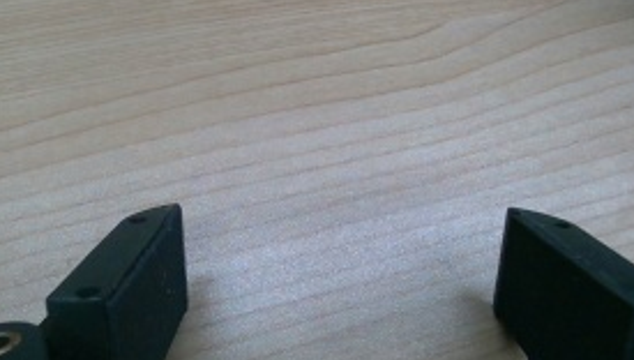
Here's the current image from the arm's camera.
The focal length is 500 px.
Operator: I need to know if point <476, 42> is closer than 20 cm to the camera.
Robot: Yes.
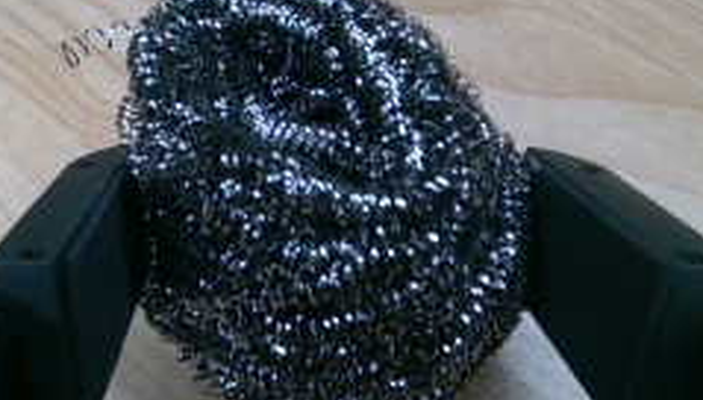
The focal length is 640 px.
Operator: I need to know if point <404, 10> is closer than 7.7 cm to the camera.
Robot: No.
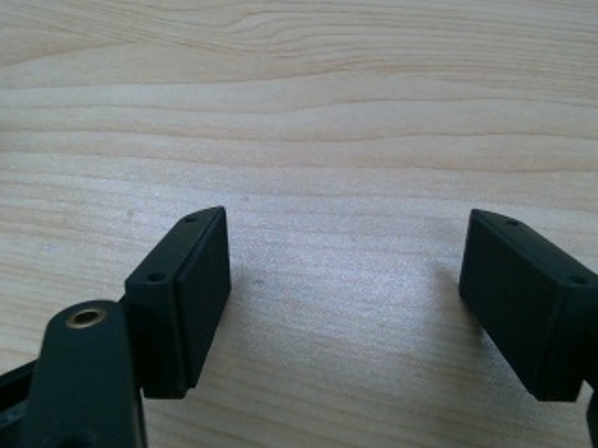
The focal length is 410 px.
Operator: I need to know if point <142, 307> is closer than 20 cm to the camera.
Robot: Yes.
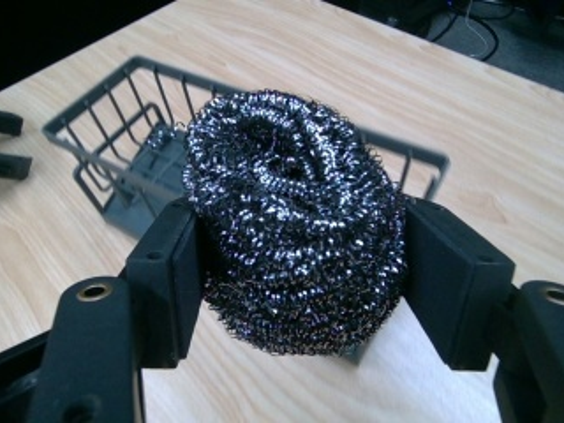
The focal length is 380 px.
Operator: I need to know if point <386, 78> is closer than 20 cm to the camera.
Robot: No.
